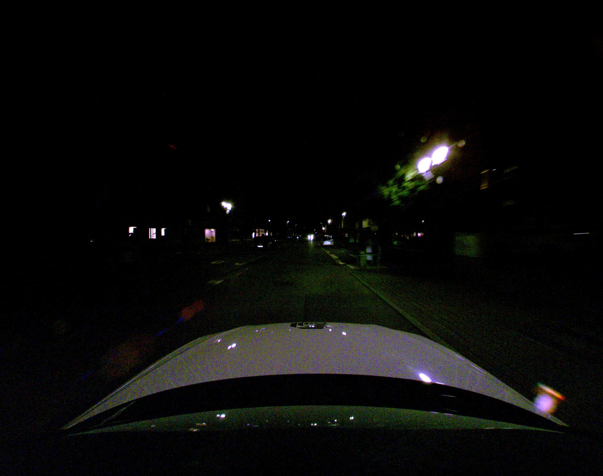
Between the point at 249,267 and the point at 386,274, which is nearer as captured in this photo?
the point at 386,274

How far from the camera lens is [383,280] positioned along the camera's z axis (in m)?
7.59

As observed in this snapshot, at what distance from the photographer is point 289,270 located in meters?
10.6

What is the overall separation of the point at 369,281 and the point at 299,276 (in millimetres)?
2671

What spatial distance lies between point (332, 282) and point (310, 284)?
0.78m

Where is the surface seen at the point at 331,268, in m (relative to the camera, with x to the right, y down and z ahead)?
(1.28, 1.55, 11.29)

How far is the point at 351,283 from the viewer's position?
297 inches

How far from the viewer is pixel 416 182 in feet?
38.8

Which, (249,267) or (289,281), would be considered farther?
(249,267)

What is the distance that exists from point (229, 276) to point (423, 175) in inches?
348

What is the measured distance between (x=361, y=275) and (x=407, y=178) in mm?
4650

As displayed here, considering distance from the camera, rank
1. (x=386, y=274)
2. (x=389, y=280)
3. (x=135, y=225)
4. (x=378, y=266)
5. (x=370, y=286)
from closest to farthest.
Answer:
(x=370, y=286) → (x=389, y=280) → (x=386, y=274) → (x=378, y=266) → (x=135, y=225)

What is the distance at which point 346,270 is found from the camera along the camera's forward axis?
10.4 m

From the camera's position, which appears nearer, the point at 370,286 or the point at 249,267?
the point at 370,286

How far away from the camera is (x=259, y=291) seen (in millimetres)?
6478

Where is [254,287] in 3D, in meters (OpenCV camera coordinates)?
(-1.59, 1.56, 6.96)

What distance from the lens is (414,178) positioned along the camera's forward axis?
1150 cm

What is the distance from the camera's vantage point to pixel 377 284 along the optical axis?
7163 mm

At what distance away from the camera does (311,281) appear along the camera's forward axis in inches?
307

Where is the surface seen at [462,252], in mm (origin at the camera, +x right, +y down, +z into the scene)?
(6990, 704, 10074)

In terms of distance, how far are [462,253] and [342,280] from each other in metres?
6.10

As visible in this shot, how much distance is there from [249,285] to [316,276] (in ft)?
9.03

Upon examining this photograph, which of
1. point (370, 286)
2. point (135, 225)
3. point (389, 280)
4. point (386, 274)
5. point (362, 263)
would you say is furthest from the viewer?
point (135, 225)
